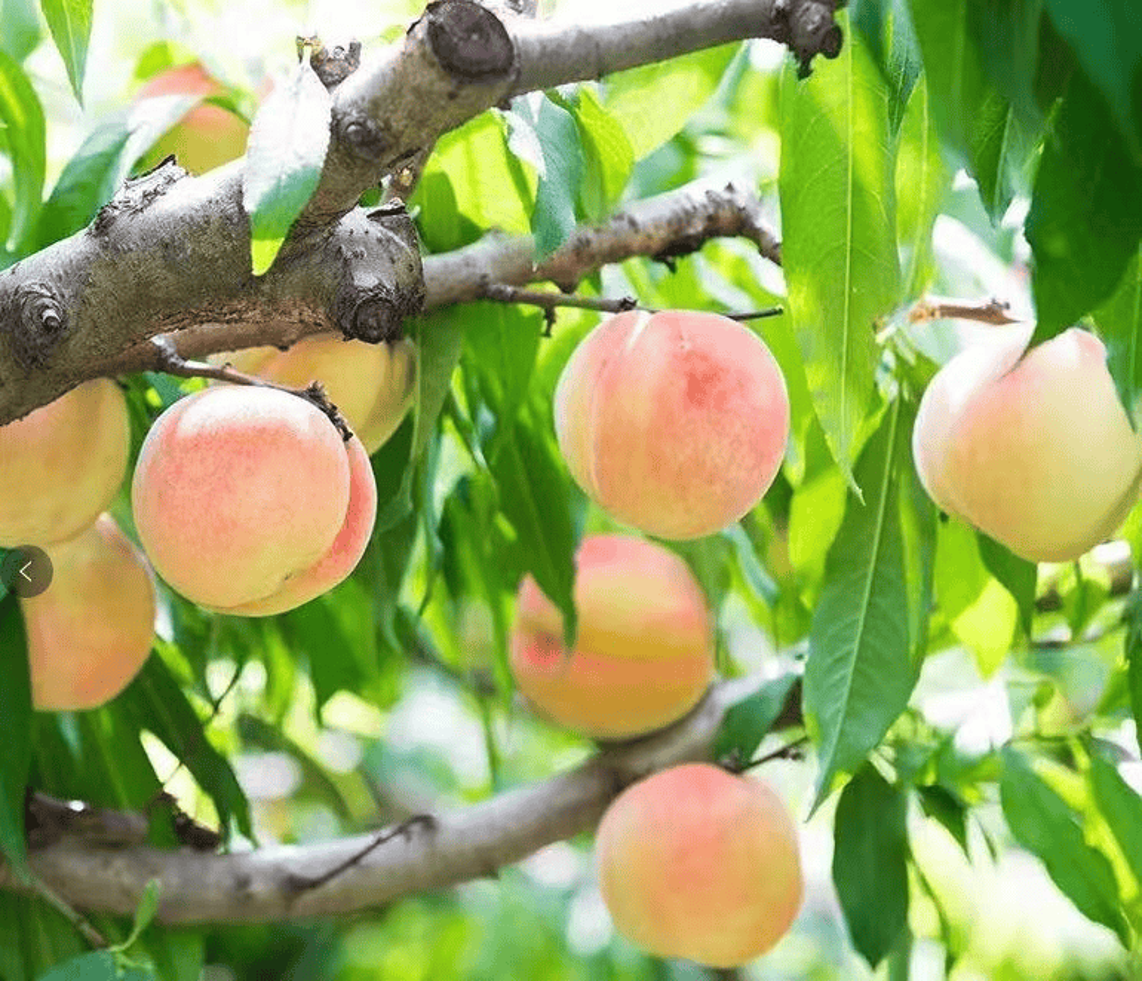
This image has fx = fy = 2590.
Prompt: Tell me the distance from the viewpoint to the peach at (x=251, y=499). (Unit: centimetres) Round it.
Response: ~76 centimeters

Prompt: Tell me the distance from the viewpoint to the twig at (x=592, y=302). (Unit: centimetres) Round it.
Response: ~88 centimeters

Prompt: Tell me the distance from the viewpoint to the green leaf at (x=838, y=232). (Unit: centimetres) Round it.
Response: ~82 centimeters

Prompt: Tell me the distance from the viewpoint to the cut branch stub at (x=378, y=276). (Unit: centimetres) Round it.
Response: ~74 centimeters

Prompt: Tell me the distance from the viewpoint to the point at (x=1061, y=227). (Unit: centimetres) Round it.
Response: ~67 centimeters

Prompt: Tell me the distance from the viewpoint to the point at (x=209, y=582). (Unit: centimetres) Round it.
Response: ~77 centimeters

